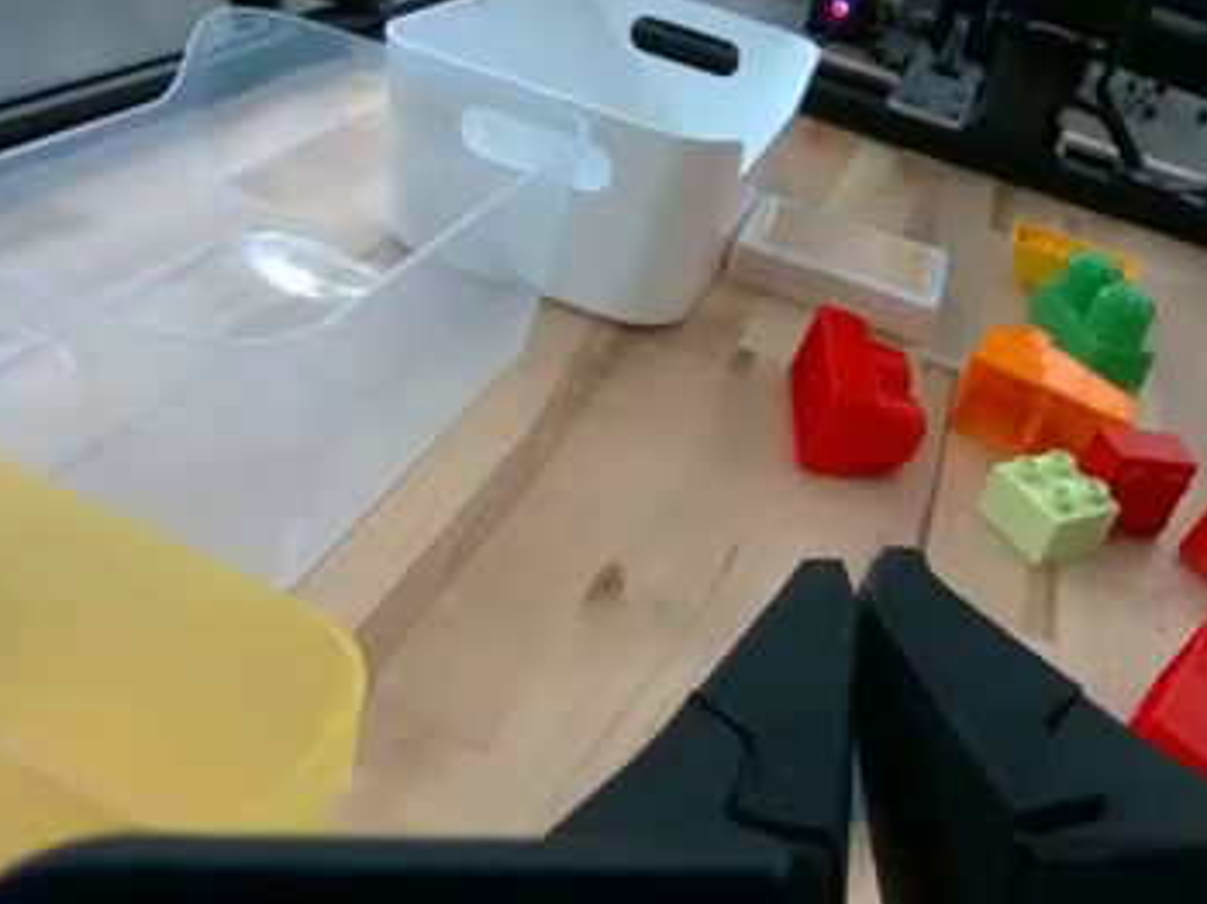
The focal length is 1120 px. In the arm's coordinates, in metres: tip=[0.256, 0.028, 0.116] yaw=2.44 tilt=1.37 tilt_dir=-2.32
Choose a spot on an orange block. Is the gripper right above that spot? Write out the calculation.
Orange block: pixel (1032, 398)
Spot straight below the gripper: below the image
Offset right in the image ≈ 0.124 m
Offset up in the image ≈ 0.267 m
Image right, in the arm's axes = (cos(yaw), sin(yaw)) = (cos(2.44), sin(2.44)) = (-0.764, 0.645)
Image up, in the arm's axes = (-sin(yaw), cos(yaw)) = (-0.645, -0.764)
Move = offset right × image right + offset up × image up = 0.124 × (-0.764, 0.645) + 0.267 × (-0.645, -0.764) = (-0.267, -0.124) m
Goal = tip + move = (0.256, 0.028) + (-0.267, -0.124) = (-0.011, -0.096) m
Distance to move = √((-0.267)² + (-0.124)²) = 0.294 m
Lined up (within 0.02 m)? 0.294 ≥ 0.02, so no
